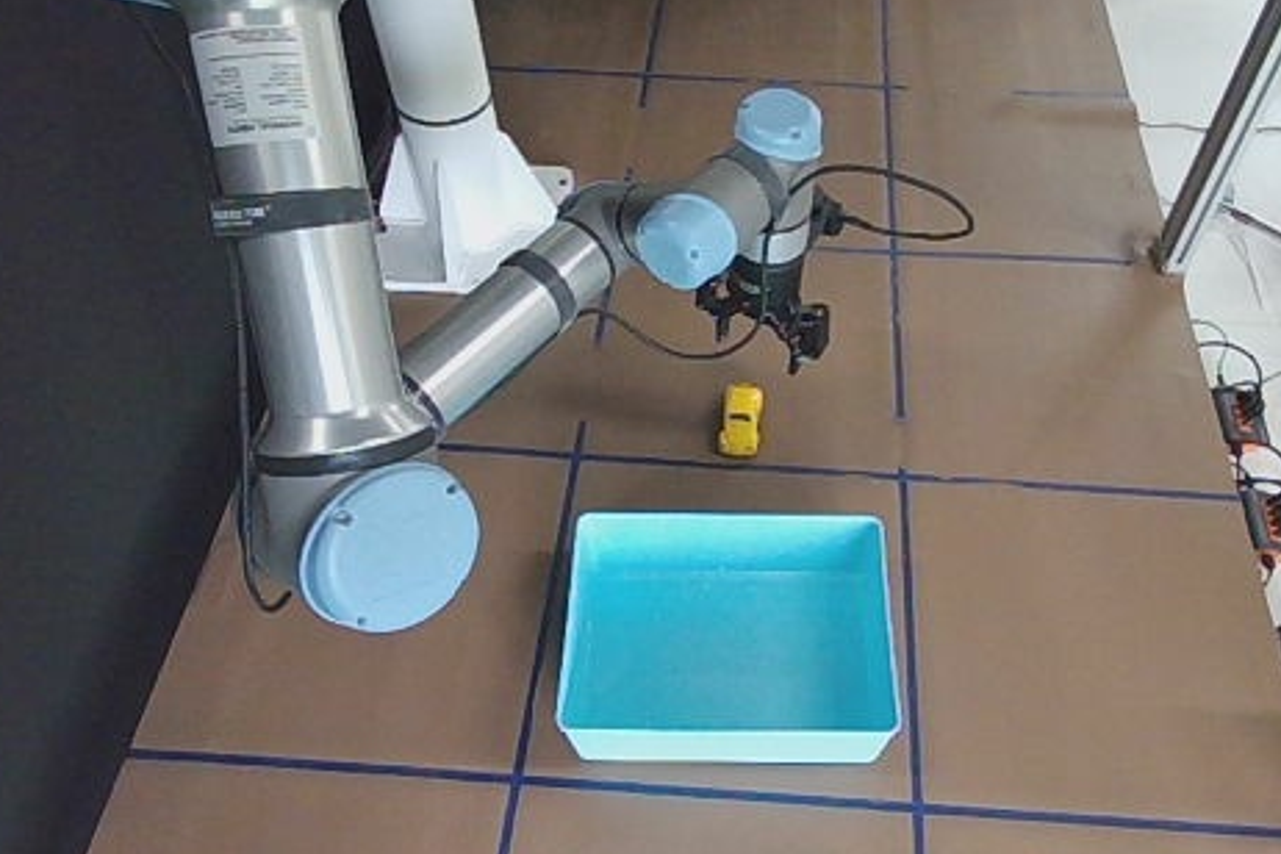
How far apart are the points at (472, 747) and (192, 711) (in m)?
0.298
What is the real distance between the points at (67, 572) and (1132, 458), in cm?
121.0
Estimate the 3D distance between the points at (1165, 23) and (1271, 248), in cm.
64.8
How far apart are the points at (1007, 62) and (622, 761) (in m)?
1.362
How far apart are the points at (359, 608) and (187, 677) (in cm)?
56.0
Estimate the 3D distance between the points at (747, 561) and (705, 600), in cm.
6.7
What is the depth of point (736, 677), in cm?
108.0
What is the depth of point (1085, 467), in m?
1.250
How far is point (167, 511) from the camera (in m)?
1.252
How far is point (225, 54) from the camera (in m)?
0.582
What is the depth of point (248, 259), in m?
0.625
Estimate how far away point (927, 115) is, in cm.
165.2
